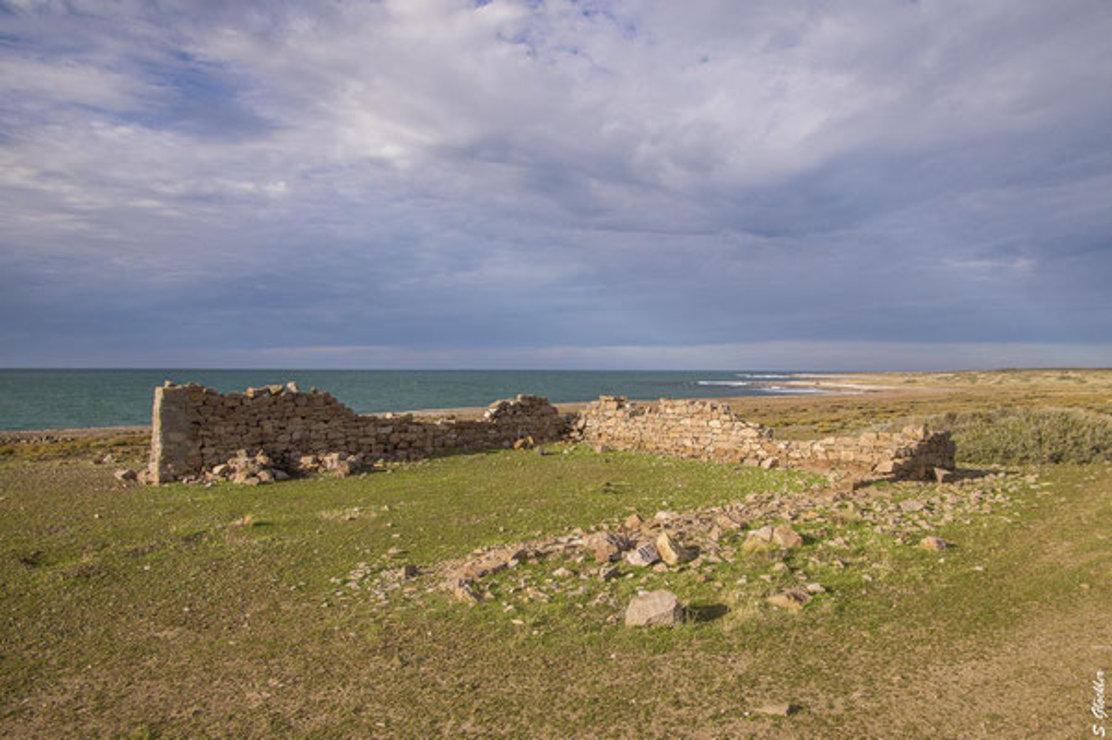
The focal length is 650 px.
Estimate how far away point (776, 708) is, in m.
4.516
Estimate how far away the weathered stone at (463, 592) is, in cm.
681.2
